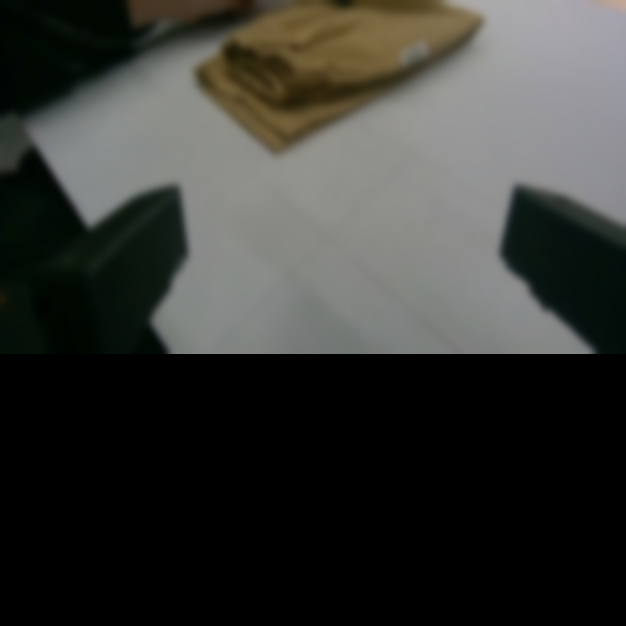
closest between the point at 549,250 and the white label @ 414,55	the point at 549,250
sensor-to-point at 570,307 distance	2.9 inches
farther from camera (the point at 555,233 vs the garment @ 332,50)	the garment @ 332,50
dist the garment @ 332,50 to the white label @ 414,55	2.8 inches
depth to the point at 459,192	8.7 inches
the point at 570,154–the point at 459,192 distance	3.7 inches
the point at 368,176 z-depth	9.2 inches
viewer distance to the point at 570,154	9.2 inches
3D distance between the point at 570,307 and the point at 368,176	6.5 inches
